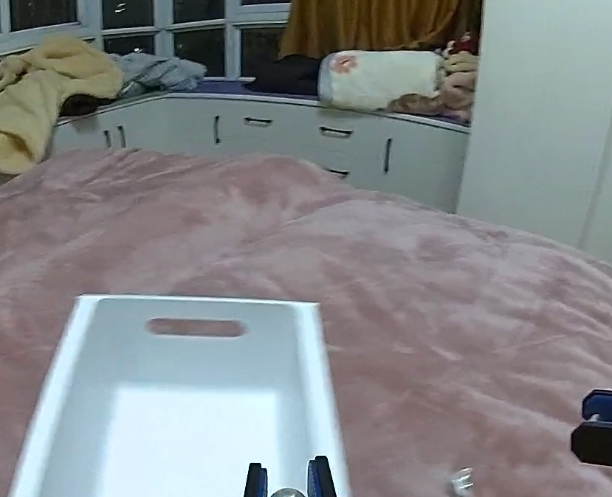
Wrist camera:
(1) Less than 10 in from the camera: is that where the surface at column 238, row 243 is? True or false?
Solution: False.
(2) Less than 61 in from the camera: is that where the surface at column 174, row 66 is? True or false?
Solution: False.
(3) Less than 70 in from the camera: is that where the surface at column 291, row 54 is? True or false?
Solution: False.
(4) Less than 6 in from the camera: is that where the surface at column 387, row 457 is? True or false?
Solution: False.
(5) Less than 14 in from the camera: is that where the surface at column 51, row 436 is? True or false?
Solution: True.
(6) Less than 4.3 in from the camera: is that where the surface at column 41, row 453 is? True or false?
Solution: False.
